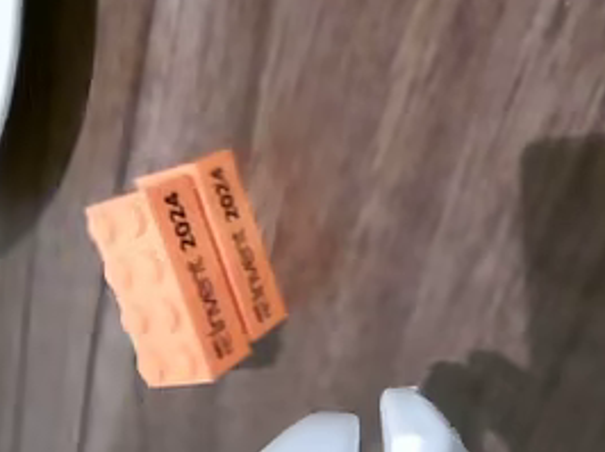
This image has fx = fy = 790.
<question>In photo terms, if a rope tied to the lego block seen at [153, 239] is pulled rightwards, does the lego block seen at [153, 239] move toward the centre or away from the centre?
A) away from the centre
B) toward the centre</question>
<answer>B) toward the centre</answer>
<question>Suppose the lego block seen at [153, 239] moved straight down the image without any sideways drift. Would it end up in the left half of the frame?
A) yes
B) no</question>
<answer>A) yes</answer>
